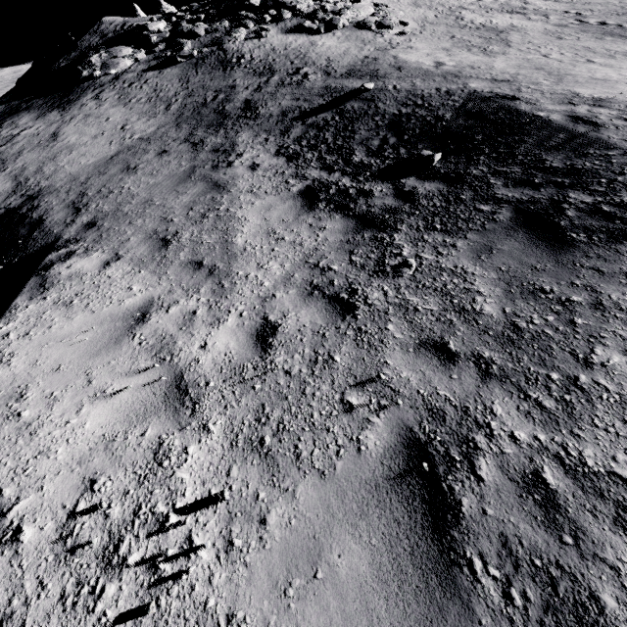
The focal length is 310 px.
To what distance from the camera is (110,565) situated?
2.16m

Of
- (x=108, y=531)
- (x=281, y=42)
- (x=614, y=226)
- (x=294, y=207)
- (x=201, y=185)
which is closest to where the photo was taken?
(x=108, y=531)

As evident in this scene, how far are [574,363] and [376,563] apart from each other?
7.82ft

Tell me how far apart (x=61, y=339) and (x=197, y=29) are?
21010 millimetres

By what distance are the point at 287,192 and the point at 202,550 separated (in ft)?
20.7

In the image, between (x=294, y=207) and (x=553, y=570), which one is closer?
(x=553, y=570)

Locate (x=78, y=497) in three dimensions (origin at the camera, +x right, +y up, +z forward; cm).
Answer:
(-188, -147, 251)

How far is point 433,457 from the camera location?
2.45m

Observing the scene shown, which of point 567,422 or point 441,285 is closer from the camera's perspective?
point 567,422

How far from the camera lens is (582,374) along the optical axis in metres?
2.72

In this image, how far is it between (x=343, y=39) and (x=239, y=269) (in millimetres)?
17395

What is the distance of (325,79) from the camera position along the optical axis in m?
12.3

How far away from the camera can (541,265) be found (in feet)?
12.5

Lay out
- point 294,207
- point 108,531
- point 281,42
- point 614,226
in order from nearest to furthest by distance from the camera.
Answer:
point 108,531, point 614,226, point 294,207, point 281,42

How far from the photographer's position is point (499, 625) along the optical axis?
5.65 ft

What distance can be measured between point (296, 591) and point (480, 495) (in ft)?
4.54

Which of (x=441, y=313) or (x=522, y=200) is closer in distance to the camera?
(x=441, y=313)

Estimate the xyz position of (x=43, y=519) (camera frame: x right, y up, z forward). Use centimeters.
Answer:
(-205, -157, 239)

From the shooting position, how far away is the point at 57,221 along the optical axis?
798 centimetres

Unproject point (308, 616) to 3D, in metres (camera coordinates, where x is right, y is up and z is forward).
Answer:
(-0.03, -1.82, 1.88)

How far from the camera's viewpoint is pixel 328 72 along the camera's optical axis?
1297 centimetres

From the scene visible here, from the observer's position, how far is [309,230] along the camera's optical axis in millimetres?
5652

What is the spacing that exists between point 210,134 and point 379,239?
28.3 ft
